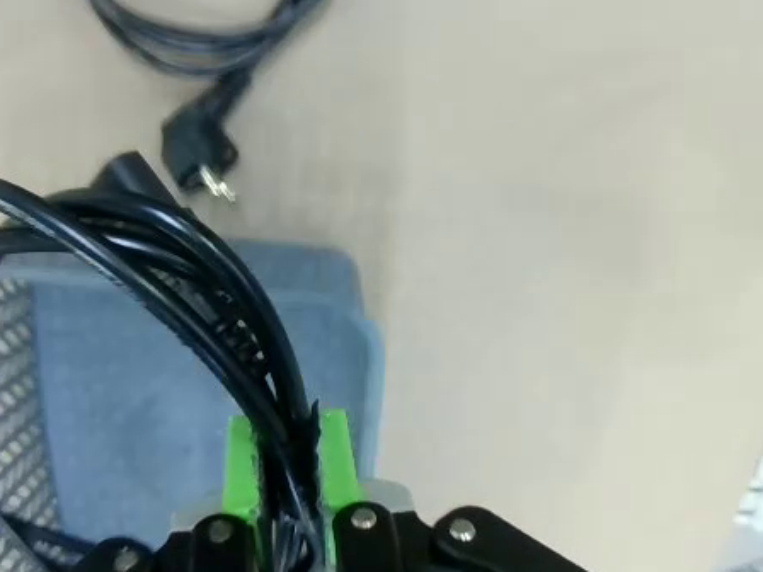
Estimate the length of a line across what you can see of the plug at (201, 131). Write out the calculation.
True span ≈ 3.4 cm
Edge pixels: (162, 127), (226, 134)
Span in the image = sqrt((226 - 162)^2 + (134 - 127)^2) = 64 px
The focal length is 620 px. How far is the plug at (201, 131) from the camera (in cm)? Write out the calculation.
Depth = focal length * true span / span in the image = 620 * 3.4 / 64 = 32.9 cm
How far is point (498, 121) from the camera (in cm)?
31.0
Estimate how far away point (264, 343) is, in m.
0.141
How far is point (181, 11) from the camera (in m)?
0.307
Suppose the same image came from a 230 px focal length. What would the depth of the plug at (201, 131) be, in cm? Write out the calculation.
Depth = focal length * true span / span in the image = 230 * 3.4 / 64 = 12.2 cm
